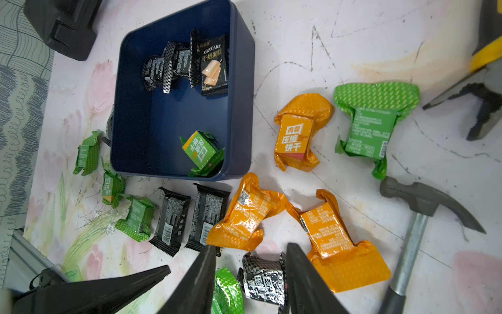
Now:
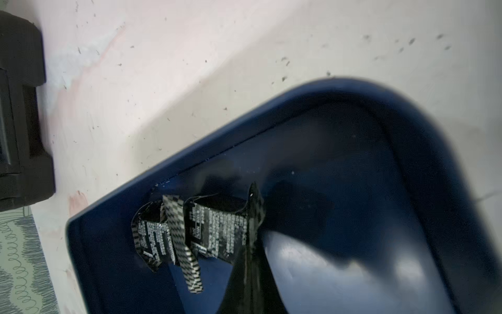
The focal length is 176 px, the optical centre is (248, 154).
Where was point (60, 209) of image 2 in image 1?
[83, 72]
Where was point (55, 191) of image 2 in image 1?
[86, 58]
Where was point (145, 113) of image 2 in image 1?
hidden
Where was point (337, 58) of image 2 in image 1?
[256, 15]
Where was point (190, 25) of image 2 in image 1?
out of view
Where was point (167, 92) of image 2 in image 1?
hidden
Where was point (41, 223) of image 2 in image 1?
[56, 83]
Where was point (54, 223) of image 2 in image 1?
[71, 82]
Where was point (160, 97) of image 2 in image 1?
hidden
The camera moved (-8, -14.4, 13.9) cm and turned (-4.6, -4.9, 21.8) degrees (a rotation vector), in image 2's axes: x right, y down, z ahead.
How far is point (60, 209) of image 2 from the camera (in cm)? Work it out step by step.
Same point in image 1: (83, 72)
Lens distortion: small, but non-square pixels can throw off triangulation
Estimated depth: about 28.4 cm
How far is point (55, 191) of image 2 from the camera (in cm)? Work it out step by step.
Same point in image 1: (86, 58)
Lens distortion: small, but non-square pixels can throw off triangulation
Estimated depth: about 27.9 cm
